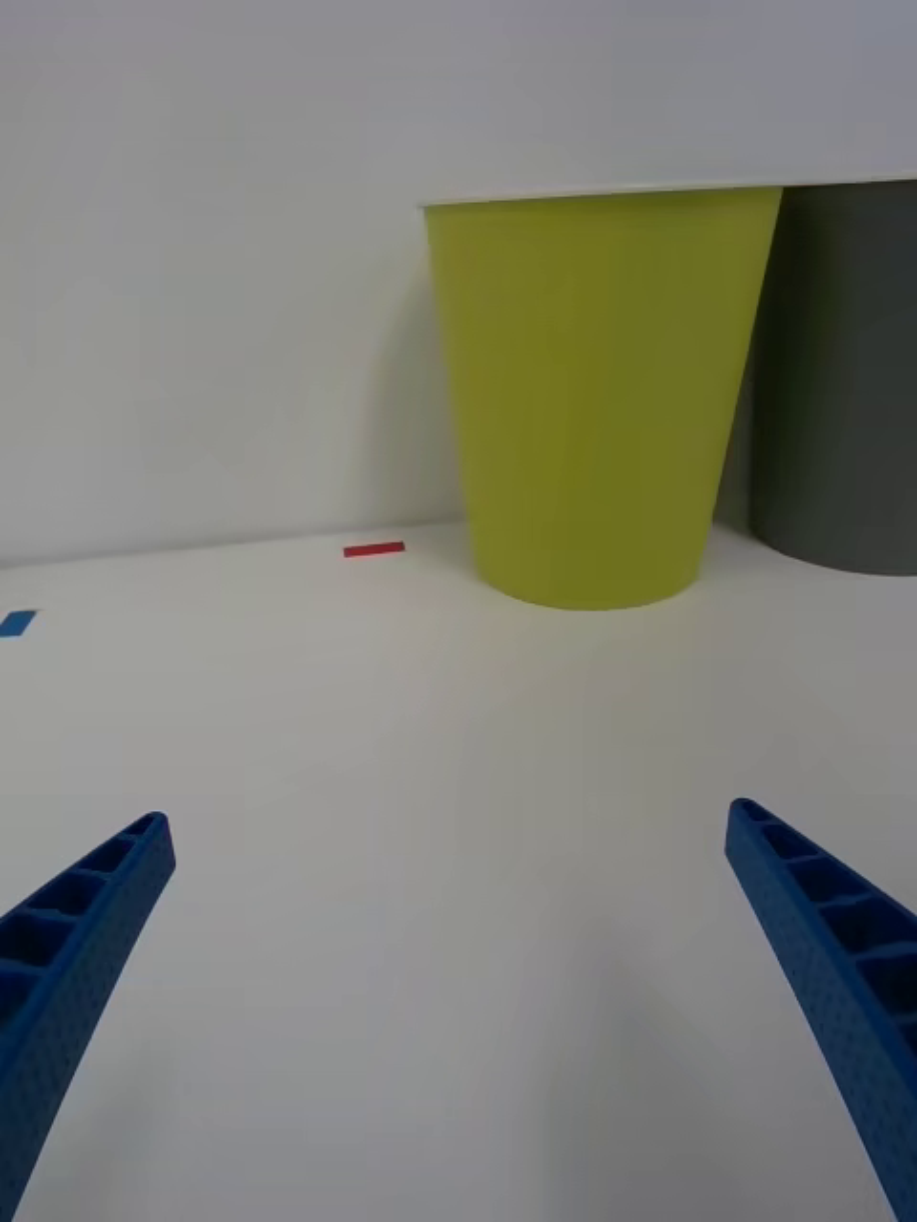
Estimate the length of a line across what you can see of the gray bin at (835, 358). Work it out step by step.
True size ≈ 22.7 cm
Edge pixels: (833, 188), (833, 566)
Size in the image = 566 − 188 = 378 px
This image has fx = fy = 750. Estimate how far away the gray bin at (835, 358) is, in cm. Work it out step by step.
Distance = focal length × true size / size in the image = 750 × 22.7 / 378 = 45.0 cm
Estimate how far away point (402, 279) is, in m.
0.522
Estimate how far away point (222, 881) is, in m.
0.290
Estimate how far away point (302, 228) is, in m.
0.499
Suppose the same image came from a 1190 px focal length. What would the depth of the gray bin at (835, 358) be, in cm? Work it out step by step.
Distance = focal length × true size / size in the image = 1190 × 22.7 / 378 = 71.5 cm
